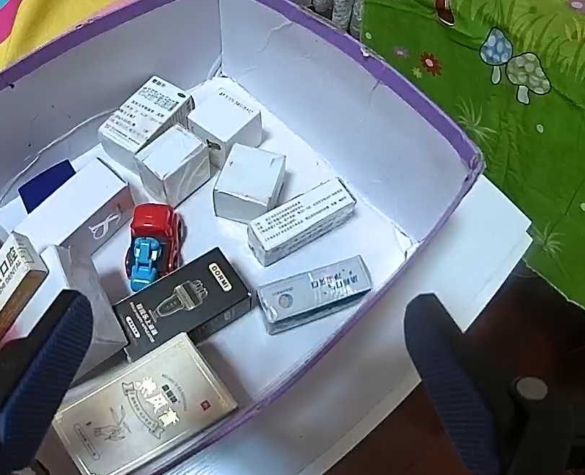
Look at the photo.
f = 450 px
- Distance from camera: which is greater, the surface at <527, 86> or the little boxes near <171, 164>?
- I think the surface at <527, 86>.
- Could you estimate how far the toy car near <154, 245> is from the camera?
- It's about 27.2cm away.
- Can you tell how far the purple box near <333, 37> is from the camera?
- It's 26.4cm away.
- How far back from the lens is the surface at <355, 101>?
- Close to 28.8cm.
